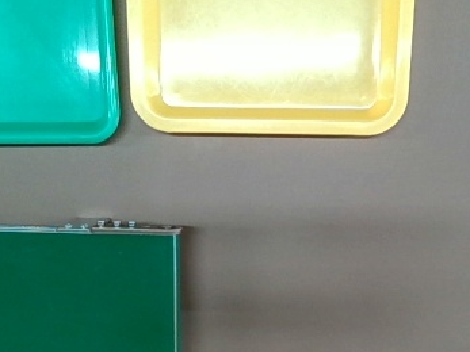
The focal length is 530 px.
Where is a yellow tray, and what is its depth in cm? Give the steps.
Pixel: (267, 29)
Edges: (129, 31), (412, 31)
Span in pixels = 412 - 129 = 283 px
True span ≈ 26.7 cm
Distance from the camera = focal length * true span / span in pixels = 530 * 26.7 / 283 = 50.0 cm
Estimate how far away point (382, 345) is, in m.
0.584
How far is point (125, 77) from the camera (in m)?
0.519
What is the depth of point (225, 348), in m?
0.585
